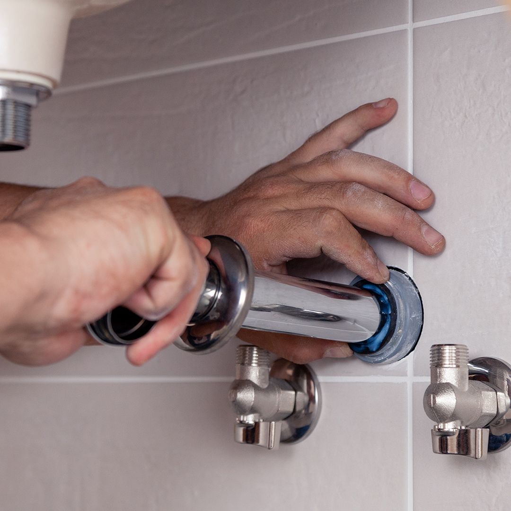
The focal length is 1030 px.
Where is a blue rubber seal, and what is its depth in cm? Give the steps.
Pixel: (383, 320)
Endpoints: (373, 352), (381, 286)
Apparent size = √((381 − 373)² + (352 − 286)²) = 66 px
Physical size ≈ 3.2 cm
Depth = focal length × physical size ÷ apparent size = 1030 × 3.2 ÷ 66 = 49.9 cm
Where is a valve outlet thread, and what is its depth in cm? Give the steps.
Pixel: (448, 356)
Endpoints: (429, 356), (468, 356)
Apparent size = 468 − 429 = 39 px
Physical size ≈ 1.7 cm
Depth = focal length × physical size ÷ apparent size = 1030 × 1.7 ÷ 39 = 44.9 cm
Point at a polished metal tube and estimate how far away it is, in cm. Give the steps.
Pixel: (312, 308)
Endpoints: (252, 300), (380, 318)
Apparent size = √((380 − 252)² + (318 − 300)²) = 129 px
Physical size ≈ 5.5 cm
Depth = focal length × physical size ÷ apparent size = 1030 × 5.5 ÷ 129 = 43.9 cm
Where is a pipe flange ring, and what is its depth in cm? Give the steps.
Pixel: (392, 319)
Endpoints: (383, 363), (401, 270)
Apparent size = √((401 − 383)² + (363 − 270)²) = 95 px
Physical size ≈ 4.6 cm
Depth = focal length × physical size ÷ apparent size = 1030 × 4.6 ÷ 95 = 49.9 cm
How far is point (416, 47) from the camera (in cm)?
51.9
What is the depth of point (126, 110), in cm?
62.6
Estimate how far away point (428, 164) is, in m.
0.508
